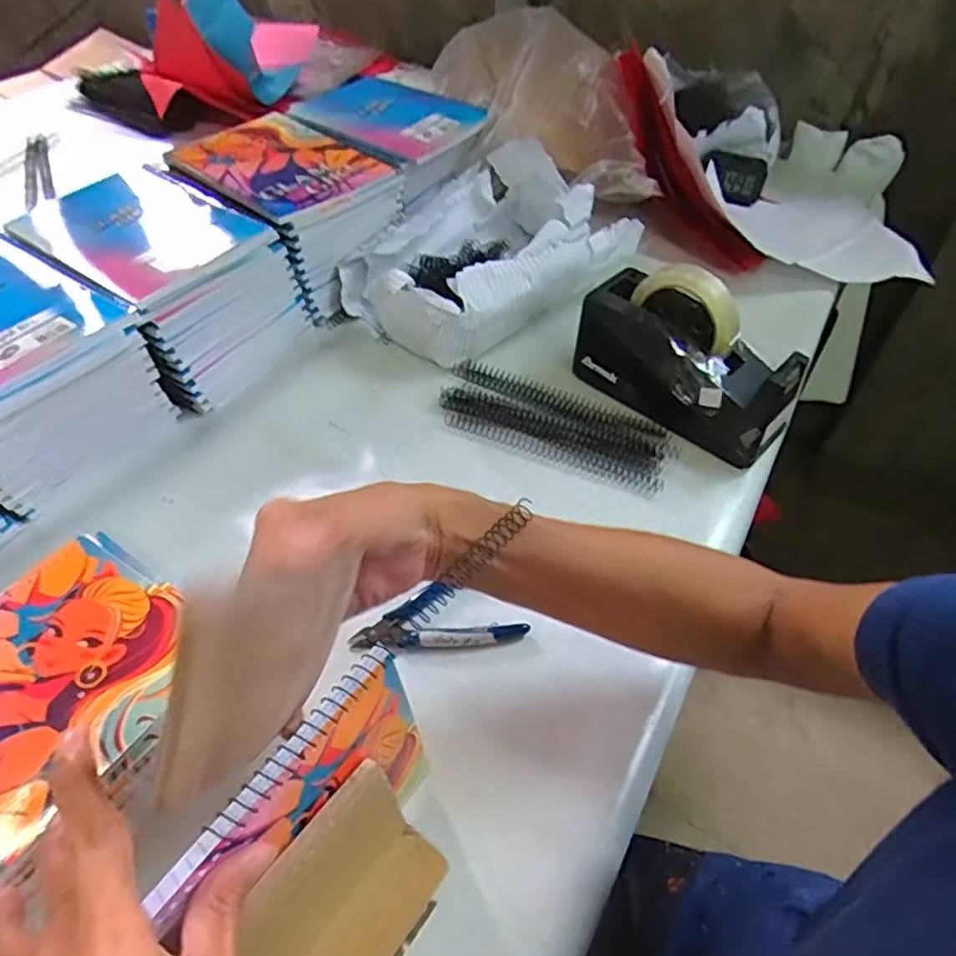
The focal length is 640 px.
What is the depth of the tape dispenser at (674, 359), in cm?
57.2
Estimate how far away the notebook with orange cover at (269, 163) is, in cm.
66.3
